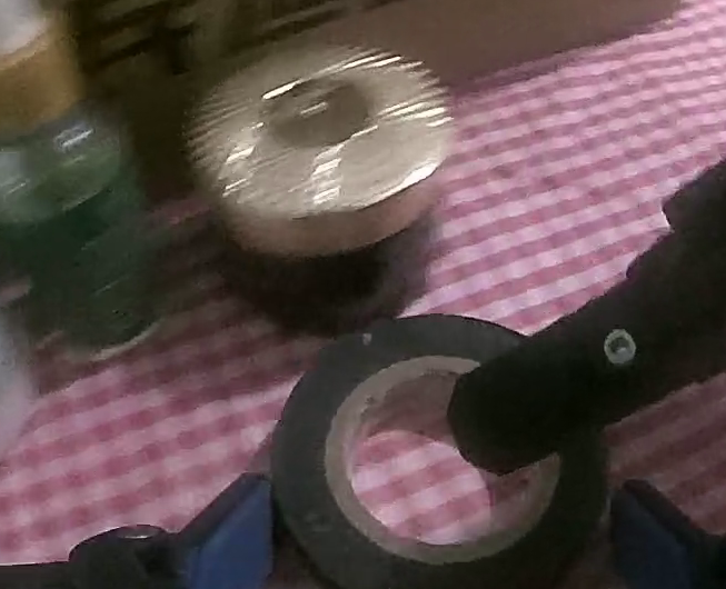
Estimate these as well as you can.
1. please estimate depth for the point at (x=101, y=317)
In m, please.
0.176 m
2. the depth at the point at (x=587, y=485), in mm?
142 mm
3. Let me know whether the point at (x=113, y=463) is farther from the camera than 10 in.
no
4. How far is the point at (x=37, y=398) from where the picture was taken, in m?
0.178 m
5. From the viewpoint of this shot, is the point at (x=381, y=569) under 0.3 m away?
yes
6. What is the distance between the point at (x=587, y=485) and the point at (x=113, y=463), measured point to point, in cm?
9.6 cm
